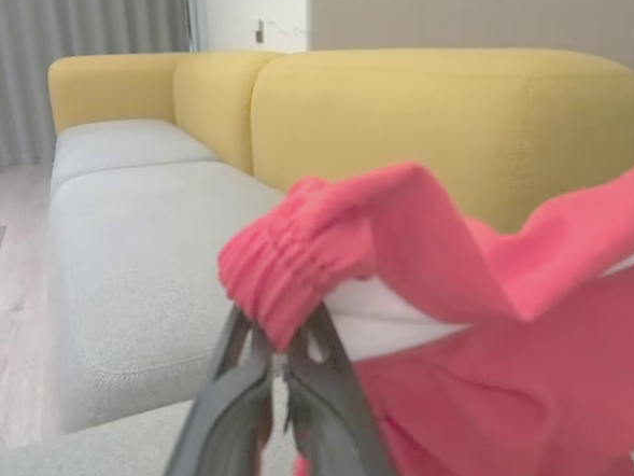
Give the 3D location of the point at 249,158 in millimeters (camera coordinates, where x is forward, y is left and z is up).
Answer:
(1744, 234, 266)

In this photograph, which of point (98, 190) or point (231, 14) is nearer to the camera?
point (98, 190)

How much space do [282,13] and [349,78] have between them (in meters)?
1.11

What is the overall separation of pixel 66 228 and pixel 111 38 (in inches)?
100.75

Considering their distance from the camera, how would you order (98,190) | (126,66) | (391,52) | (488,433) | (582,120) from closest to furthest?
1. (488,433)
2. (582,120)
3. (391,52)
4. (98,190)
5. (126,66)

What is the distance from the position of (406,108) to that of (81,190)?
852 millimetres

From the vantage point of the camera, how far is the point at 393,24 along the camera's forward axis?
4.648ft

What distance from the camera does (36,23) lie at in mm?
2957

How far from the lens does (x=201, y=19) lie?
3.09 m

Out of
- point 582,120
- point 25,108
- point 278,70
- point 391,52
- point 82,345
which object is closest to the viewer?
point 82,345

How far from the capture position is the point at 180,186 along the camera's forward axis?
1230mm

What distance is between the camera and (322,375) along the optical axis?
8.0 cm

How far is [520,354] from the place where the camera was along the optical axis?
0.435ft

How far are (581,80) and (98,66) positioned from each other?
231.7cm

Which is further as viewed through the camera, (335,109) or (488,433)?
(335,109)

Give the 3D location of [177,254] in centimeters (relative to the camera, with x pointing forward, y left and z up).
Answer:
(86.1, 23.5, -2.7)

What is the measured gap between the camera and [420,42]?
132.7cm

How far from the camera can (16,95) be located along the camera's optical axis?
302.6 cm

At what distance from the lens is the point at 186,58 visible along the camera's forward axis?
8.093 feet

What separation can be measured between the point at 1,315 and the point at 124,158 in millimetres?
572

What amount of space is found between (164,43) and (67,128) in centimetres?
110.4

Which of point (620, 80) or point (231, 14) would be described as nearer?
point (620, 80)

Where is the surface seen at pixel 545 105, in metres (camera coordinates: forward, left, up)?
(0.736, -0.307, 0.182)
